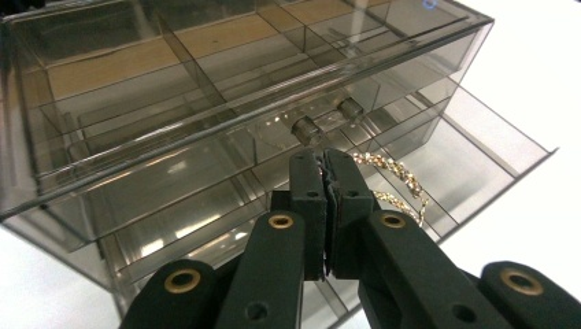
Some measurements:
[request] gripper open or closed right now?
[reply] closed, jaws together
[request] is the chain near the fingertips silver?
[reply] No, the chain is gold.
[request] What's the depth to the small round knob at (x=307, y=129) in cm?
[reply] 13.1 centimetres.
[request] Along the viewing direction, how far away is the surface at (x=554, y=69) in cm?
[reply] 31.6 centimetres.
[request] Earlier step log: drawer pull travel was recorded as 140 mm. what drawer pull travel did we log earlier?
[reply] 140 mm
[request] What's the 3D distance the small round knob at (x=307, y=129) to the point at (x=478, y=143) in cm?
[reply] 18.3 centimetres.
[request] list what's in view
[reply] clear plastic drawer organizer, chain, black gripper, white surface
